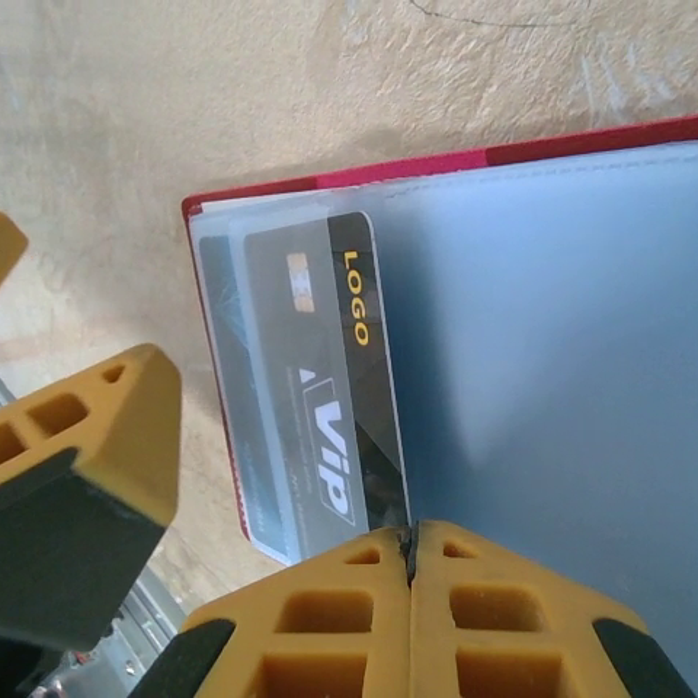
The image puts the red card holder @ x=575, y=365 at a depth of 8.3 cm.
Horizontally, the red card holder @ x=575, y=365 is offset from the gripper to the right.
